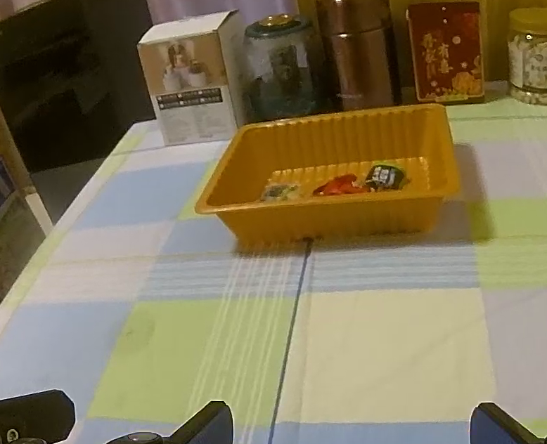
| depth of the spot at pixel 240,57 (m) | 0.806 |
| depth order the spot at pixel 261,69 vs the spot at pixel 53,378 - farther | spot at pixel 261,69 |
| true distance the spot at pixel 53,378 to the spot at pixel 460,243 (m) | 0.432 |
| the spot at pixel 240,57 distance from the spot at pixel 484,419 (m) | 0.768 |
